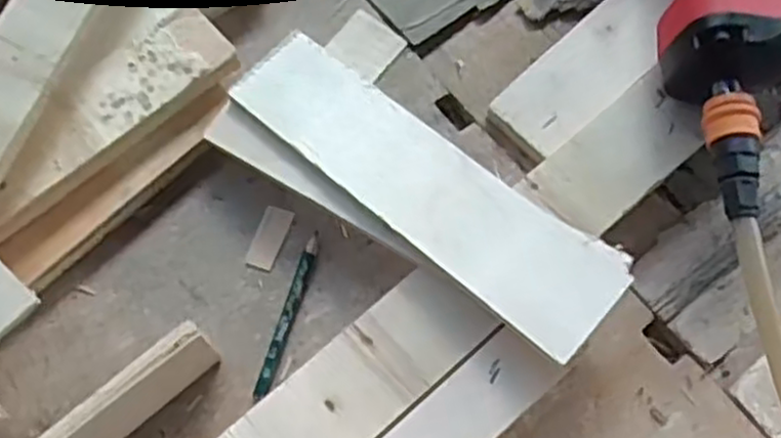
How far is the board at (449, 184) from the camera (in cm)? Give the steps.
Endpoints: (269, 53), (602, 318)
Actual size: about 22.2 cm
Size in the image = sqrt((602 - 269)^2 + (318 - 53)^2) = 426 px
Focal length: about 760 px
Distance from the camera = focal length * actual size / size in the image = 760 * 22.2 / 426 = 39.6 cm
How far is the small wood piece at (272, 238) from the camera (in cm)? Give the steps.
Endpoints: (281, 208), (255, 268)
Actual size: about 3.7 cm
Size in the image = sqrt((281 - 255)^2 + (268 - 208)^2) = 65 px
Distance from the camera = focal length * actual size / size in the image = 760 * 3.7 / 65 = 43.3 cm
